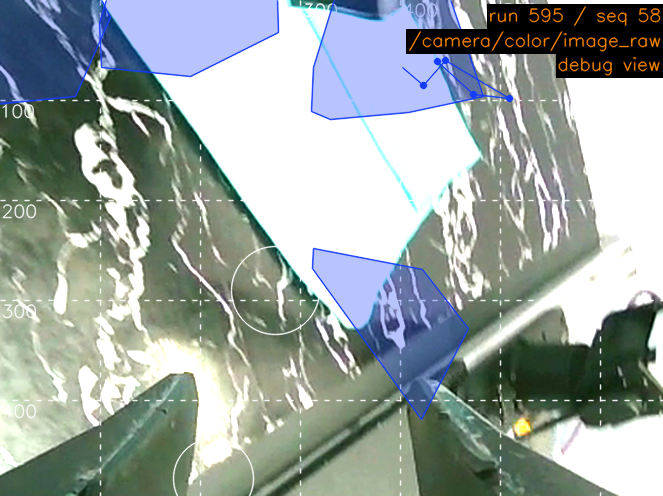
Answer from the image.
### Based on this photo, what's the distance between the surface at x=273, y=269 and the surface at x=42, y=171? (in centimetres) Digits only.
15.6

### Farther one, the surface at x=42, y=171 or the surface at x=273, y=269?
surface at x=273, y=269

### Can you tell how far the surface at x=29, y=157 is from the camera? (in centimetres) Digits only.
33.4

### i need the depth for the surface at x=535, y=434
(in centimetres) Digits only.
61.0

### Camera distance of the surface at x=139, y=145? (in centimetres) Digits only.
37.9

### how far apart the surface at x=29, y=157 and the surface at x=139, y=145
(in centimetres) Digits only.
6.3

